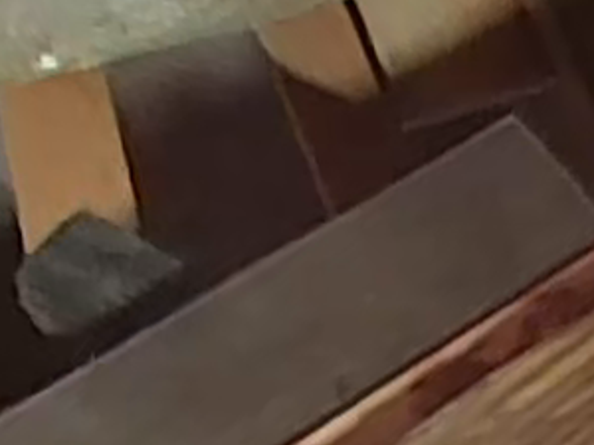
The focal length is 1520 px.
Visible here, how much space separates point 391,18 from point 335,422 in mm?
464

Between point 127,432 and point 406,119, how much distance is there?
0.427m

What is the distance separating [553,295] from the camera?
534 mm

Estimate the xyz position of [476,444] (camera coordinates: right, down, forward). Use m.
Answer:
(0.054, 0.067, 0.463)

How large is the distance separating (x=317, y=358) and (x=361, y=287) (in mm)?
30

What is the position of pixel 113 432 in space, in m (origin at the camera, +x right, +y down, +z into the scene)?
(-0.061, 0.071, 0.539)

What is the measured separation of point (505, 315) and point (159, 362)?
122 millimetres

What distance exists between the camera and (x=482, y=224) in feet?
1.842

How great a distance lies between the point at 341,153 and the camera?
3.031 feet

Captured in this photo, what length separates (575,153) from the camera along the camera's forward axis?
0.972 meters

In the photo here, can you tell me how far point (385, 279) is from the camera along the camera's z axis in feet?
1.797

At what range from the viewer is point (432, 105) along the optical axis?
0.926m

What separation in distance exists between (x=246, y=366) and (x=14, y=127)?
0.389 m

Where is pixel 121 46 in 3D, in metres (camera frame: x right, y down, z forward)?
(-0.083, -0.085, 0.751)

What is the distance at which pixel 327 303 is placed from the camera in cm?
54.3

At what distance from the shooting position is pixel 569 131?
0.962 metres

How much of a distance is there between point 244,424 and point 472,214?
113mm

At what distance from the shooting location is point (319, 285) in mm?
544
